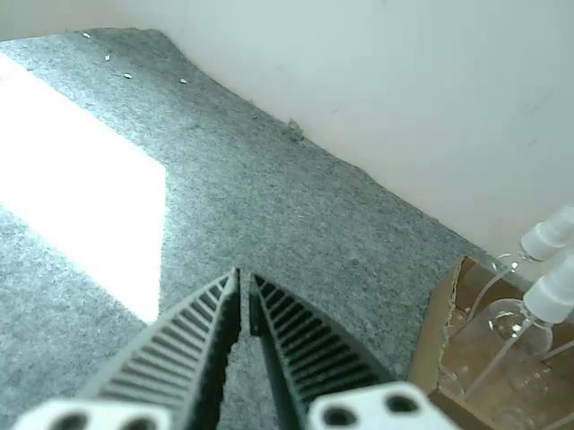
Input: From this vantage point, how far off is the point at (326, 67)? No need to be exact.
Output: Approximately 50 cm
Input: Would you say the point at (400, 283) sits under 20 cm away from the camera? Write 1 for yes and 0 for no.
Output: 0
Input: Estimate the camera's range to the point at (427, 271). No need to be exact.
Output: Approximately 40 cm
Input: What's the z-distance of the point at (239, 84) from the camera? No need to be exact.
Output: Approximately 56 cm
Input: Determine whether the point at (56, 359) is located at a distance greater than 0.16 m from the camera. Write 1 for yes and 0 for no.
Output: 1
